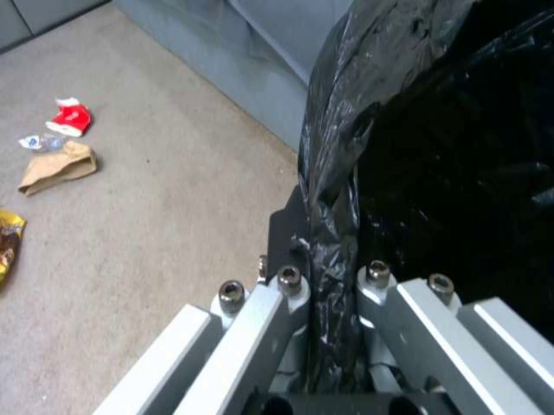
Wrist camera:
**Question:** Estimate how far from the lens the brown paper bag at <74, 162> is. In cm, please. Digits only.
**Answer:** 72.8

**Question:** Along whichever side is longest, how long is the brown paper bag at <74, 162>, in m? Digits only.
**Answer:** 0.182

